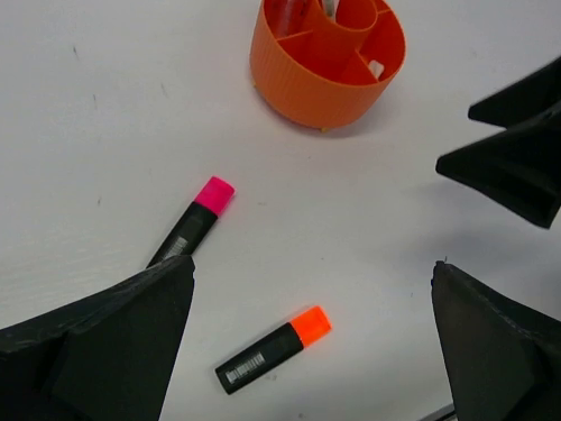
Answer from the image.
If I drew a straight line from the orange-capped highlighter near <309, 327> to the pink-capped highlighter near <213, 198>, how long would it be (centimeters)?
Somewhere around 14.3cm.
